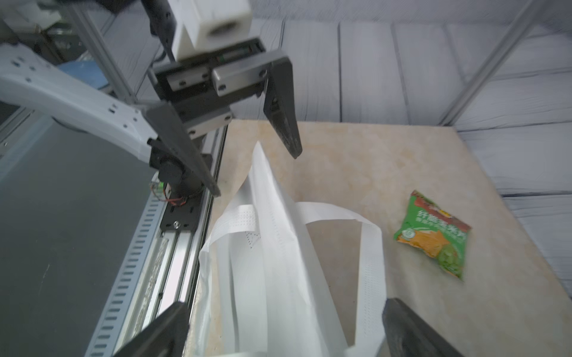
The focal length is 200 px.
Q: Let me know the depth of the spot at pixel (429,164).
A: Around 531 mm.
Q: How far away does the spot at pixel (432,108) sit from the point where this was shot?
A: Estimated at 627 mm.
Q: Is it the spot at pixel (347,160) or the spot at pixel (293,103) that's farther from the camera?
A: the spot at pixel (347,160)
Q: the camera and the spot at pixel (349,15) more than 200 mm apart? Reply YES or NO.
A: YES
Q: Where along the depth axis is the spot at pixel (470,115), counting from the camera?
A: Around 599 mm.
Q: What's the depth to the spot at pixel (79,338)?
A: Around 308 mm.
